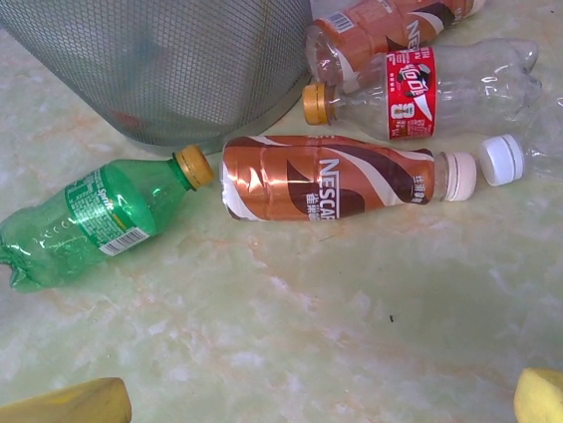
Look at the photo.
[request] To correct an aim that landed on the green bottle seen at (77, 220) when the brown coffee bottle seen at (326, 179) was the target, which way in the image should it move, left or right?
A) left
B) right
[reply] B
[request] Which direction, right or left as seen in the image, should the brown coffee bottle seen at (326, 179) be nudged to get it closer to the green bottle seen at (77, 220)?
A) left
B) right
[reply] A
